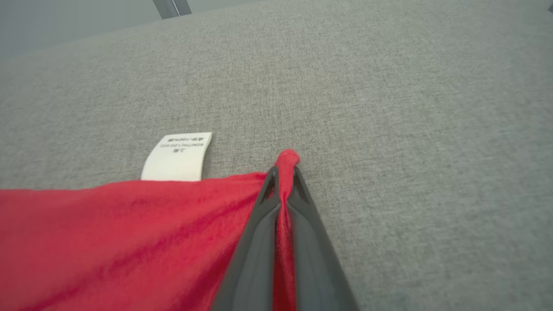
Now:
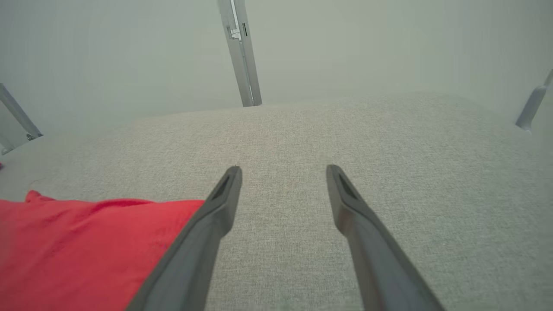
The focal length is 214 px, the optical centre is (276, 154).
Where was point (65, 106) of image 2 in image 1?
out of view
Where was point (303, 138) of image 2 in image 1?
[204, 95]
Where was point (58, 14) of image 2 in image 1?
out of view
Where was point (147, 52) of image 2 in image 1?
out of view
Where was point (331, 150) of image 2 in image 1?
[262, 130]
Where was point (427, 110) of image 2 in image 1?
[462, 12]
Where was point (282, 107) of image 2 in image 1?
[188, 19]
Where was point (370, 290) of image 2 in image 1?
on the gripper
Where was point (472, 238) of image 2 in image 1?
out of view
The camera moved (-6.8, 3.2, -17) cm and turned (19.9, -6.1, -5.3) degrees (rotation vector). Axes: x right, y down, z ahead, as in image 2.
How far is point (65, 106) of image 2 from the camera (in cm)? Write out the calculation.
Same point in image 1: out of view, so can't triangulate
Estimated depth: about 82.6 cm
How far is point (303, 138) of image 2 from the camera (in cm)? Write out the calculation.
Same point in image 1: (204, 95)
Lens distortion: small
Without the rotation = (204, 95) rotated by (-19.9, 6.1, 5.3) degrees = (233, 166)
Disparity in x = 233 - 303 = -70 px
Pixels from centre = 233 - 276 = -43 px
Depth = (focal length * move right - pixels from centre * move ahead) / disparity = (214 * (-6.8) - (-43) * (-17)) / (-70) = (-1455.2 - 731) / (-70) = -2186.2 / (-70) = 31.2 cm
